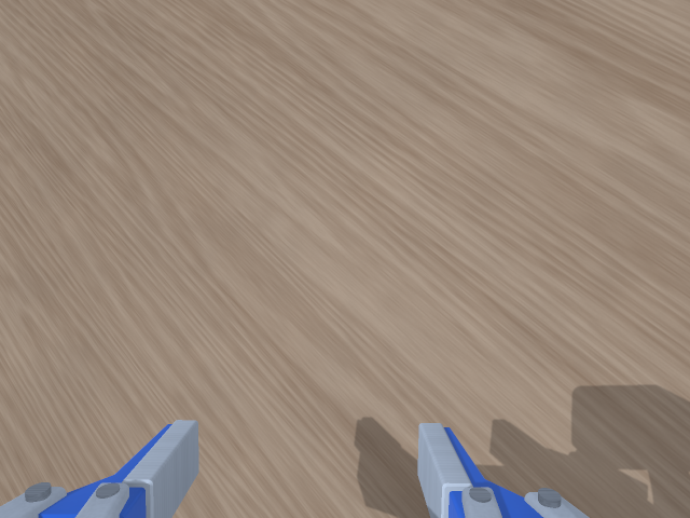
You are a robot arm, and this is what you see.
The lateral shift required before the jaws line up with the spot at pixel (x=146, y=310) is 12.9 cm to the left.
The along-axis distance from the fingertips to the spot at pixel (x=603, y=345) works out to 8.0 cm.
To line up with the spot at pixel (x=559, y=487), the gripper must shift right.
The fingertips would draw even with the spot at pixel (x=146, y=310) after a forward move of 16.5 cm.
To line the gripper up with the spot at pixel (x=603, y=345), it should move 14.0 cm to the right and 0.9 cm up.
